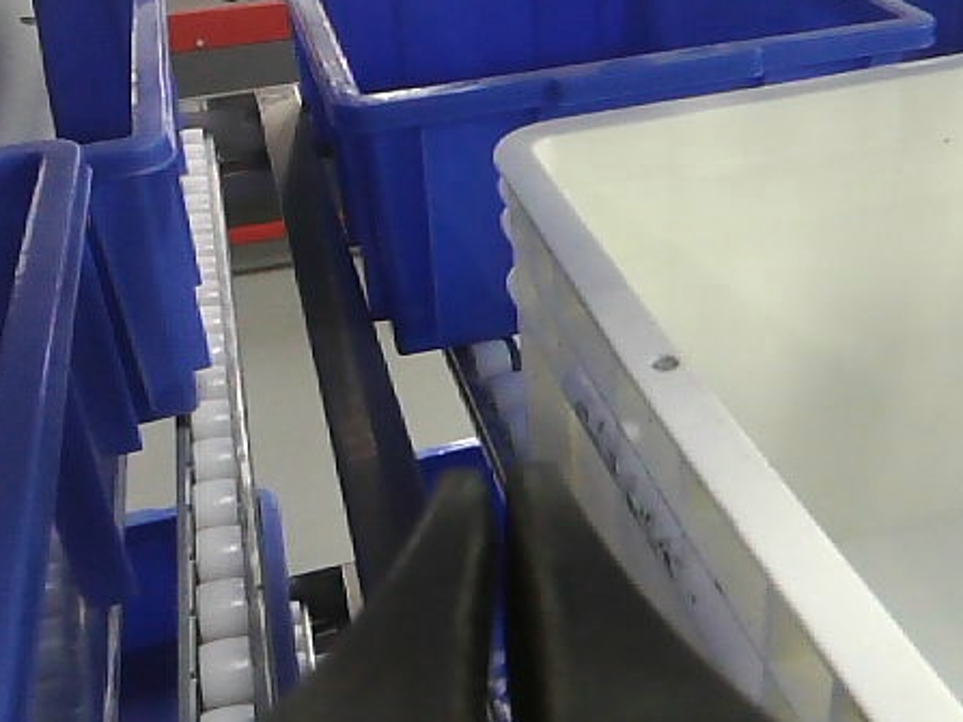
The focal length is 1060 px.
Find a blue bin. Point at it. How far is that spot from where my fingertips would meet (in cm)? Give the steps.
Where the fingertips would meet: at (499, 542), depth ≈ 12.0 cm
Blue bin: at (453, 26), depth ≈ 100.5 cm
Ahead = object depth - fingertip depth = 100.5 - 12.0 = 88.5 cm
Right of the fingertips ≈ -4.2 cm
Down from the fingertips ≈ -26.5 cm
Straight-line distance = sqrt(ahead^2 + right^2 + down^2) = sqrt(88.5^2 + (-4.2)^2 + (-26.5)^2) = 92.5 cm
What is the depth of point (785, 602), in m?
0.197
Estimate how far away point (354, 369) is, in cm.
64.5
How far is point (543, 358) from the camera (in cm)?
34.6
